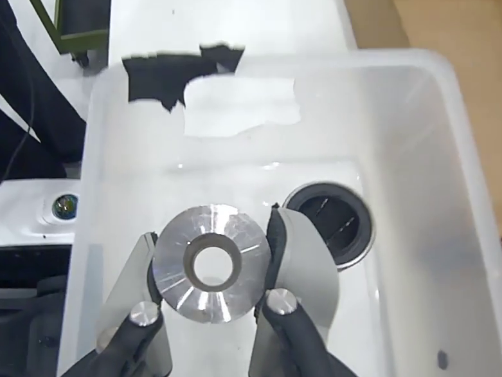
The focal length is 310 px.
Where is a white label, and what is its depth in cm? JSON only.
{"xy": [240, 109], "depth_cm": 19.7}
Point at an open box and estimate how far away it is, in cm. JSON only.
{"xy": [497, 55], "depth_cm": 26.8}
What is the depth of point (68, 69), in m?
1.091
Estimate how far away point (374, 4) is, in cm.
23.5
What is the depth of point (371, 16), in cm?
24.3
